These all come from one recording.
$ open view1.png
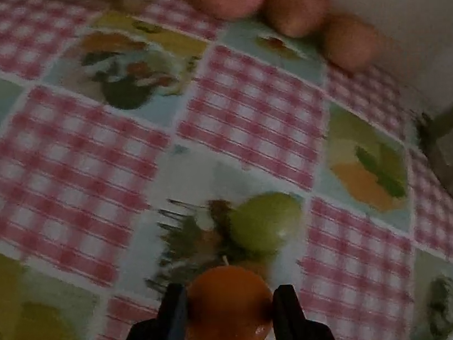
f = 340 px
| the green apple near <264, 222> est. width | 4.7 cm |
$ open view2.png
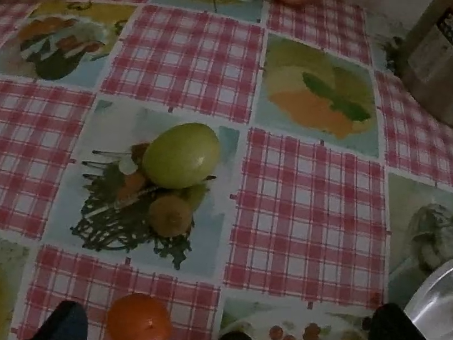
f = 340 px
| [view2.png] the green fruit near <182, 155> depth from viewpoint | 20.6 cm |
